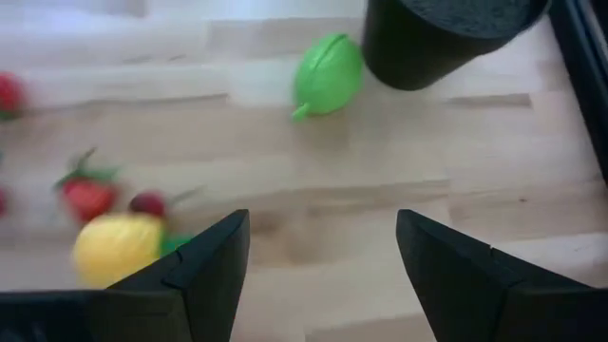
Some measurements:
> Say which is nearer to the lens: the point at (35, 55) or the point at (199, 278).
point at (199, 278)
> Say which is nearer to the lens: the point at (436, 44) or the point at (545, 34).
point at (436, 44)
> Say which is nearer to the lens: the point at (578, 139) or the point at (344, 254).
point at (344, 254)
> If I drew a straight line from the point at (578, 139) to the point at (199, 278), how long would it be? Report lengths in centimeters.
35.4
